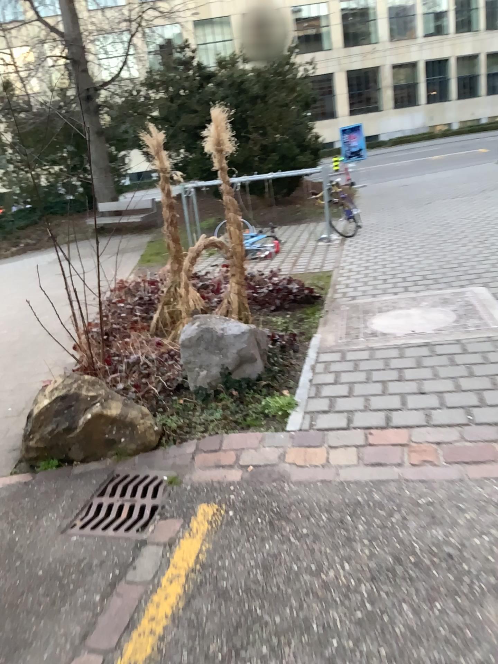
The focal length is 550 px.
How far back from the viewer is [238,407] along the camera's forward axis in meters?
3.29

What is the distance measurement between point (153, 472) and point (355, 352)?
169cm

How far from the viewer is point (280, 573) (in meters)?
2.02

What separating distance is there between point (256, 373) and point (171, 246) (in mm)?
1270

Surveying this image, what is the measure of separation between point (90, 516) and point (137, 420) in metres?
0.67

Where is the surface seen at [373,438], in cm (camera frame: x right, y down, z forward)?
(63, 57, 275)

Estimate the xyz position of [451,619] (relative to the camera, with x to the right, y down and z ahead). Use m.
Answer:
(0.63, 0.91, 1.71)

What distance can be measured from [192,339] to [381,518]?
1.68m

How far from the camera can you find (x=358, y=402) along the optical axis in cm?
315

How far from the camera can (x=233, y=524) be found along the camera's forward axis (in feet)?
7.63

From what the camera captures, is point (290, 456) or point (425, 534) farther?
point (290, 456)

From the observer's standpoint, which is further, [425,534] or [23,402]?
[23,402]

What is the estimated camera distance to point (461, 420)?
9.15 feet

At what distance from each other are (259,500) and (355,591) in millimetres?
665

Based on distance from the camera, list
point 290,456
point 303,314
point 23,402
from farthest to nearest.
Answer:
point 303,314
point 23,402
point 290,456

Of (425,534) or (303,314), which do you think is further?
(303,314)

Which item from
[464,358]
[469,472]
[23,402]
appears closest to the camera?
[469,472]

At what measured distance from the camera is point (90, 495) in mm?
2686

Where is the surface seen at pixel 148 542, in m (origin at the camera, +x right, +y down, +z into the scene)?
(-0.42, 0.91, 2.31)

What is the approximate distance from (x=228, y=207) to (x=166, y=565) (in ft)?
9.10

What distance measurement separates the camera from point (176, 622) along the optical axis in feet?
6.13

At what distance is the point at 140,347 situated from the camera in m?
4.11

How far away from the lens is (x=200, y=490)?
8.58 ft
